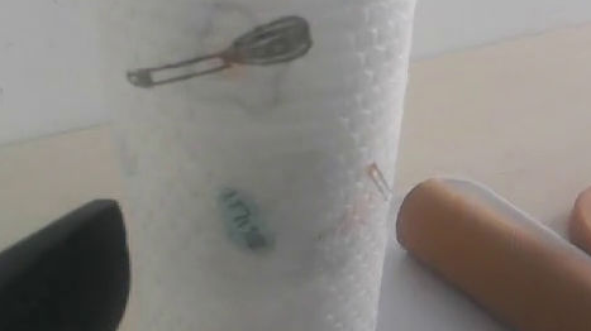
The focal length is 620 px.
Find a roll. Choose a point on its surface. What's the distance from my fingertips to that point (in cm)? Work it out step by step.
Where the fingertips would meet: at (389, 266), depth ≈ 12.0 cm
Roll: at (255, 15), depth ≈ 13.2 cm
Forward = object depth - fingertip depth = 13.2 - 12.0 = 1.2 cm
Right of the fingertips ≈ -2.8 cm
Down from the fingertips ≈ -5.0 cm
Straight-line distance = √(forward² + right² + down²) = √(1.2² + (-2.8)² + (-5.0)²) = 5.9 cm
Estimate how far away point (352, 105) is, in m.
0.15
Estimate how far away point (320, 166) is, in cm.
15.3
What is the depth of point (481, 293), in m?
0.36
